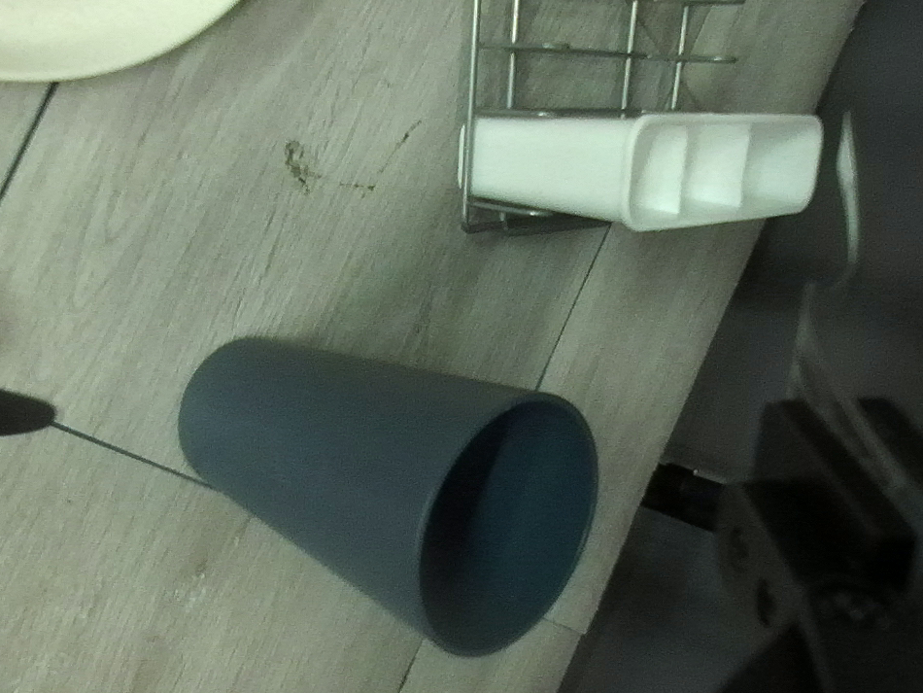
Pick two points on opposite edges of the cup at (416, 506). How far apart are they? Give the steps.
Actual span: about 15.6 cm
Opposite edges: (187, 459), (583, 540)
Span in pixels = sqrt((583 - 187)^2 + (540 - 459)^2) = 404 px
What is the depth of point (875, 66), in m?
0.723
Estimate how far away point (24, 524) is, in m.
0.377
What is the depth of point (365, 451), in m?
0.315
